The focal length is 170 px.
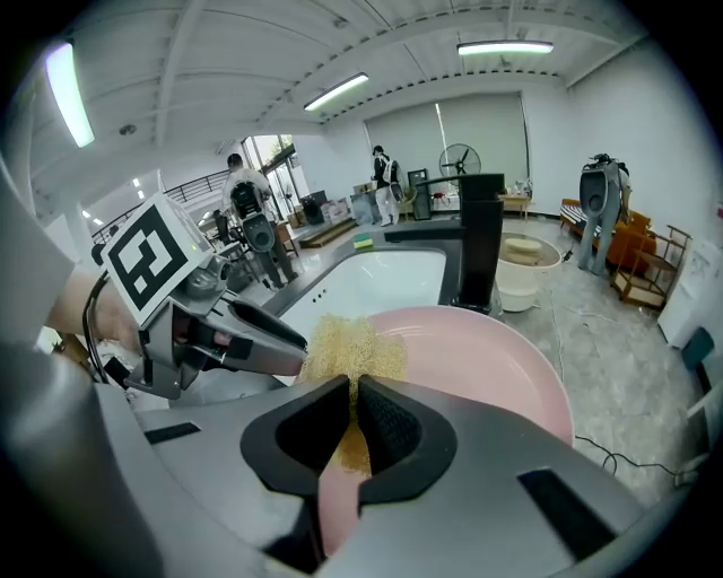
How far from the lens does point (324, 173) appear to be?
13.025ft

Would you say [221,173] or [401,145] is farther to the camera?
[221,173]

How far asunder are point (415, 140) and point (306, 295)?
4.130 meters

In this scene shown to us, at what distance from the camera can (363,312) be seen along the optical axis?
461 millimetres

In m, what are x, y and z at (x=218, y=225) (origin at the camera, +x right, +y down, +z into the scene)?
(-2.492, -1.142, 2.374)

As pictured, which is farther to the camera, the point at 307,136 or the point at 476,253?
the point at 307,136

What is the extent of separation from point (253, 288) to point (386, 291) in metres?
2.736

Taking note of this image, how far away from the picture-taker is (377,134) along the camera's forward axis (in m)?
2.998

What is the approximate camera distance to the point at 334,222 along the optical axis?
403.0cm

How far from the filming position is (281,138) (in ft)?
13.171

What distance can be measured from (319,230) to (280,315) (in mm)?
3654

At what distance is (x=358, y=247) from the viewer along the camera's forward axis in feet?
1.771

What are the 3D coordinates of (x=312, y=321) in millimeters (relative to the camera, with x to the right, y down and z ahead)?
(-115, 72, 390)

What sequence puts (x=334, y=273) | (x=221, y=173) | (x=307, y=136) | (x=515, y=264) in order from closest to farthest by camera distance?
(x=334, y=273) < (x=515, y=264) < (x=307, y=136) < (x=221, y=173)

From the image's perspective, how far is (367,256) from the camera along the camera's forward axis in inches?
20.39

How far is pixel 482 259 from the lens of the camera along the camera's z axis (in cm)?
17.6

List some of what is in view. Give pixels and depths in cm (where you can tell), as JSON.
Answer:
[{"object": "pink plate", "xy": [485, 362]}, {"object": "yellow scrub sponge", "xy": [346, 346], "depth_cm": 10.1}]

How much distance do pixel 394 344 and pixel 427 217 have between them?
3646 millimetres
